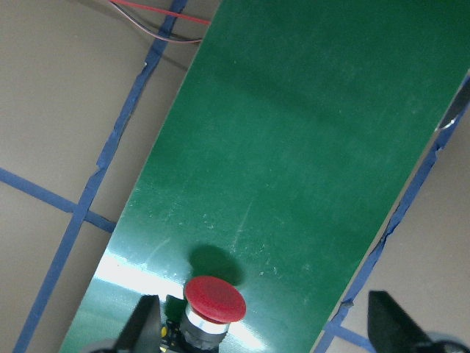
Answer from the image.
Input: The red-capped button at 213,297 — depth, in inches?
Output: From where the picture was taken, the red-capped button at 213,297 is about 8.2 in away.
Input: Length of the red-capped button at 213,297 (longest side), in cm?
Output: In the real world, the longest dimension of the red-capped button at 213,297 is about 4.0 cm.
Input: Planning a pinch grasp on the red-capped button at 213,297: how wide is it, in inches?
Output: The red-capped button at 213,297 has a width of 1.0 in.
